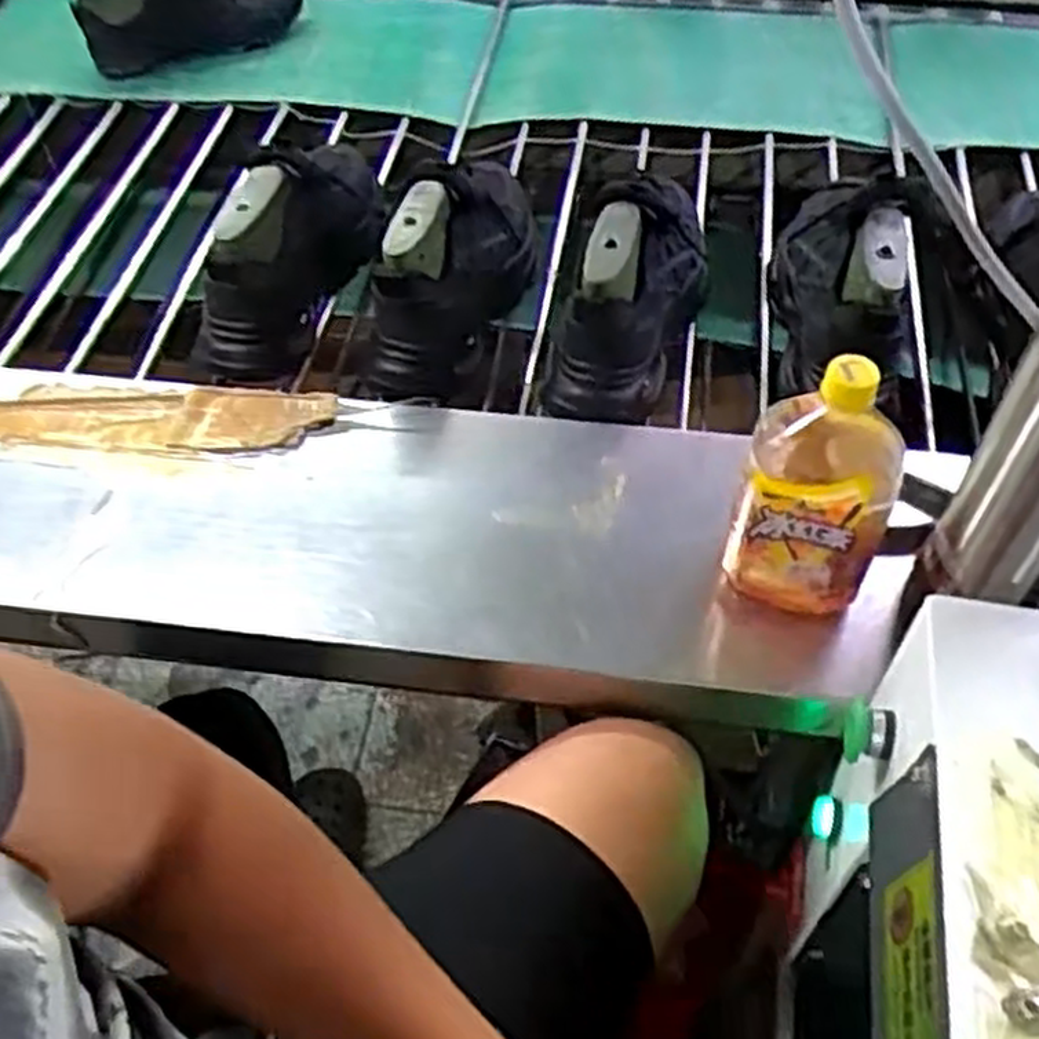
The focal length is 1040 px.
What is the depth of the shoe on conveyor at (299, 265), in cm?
95.0
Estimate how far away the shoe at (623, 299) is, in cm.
90.6
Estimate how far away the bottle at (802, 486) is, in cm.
67.1
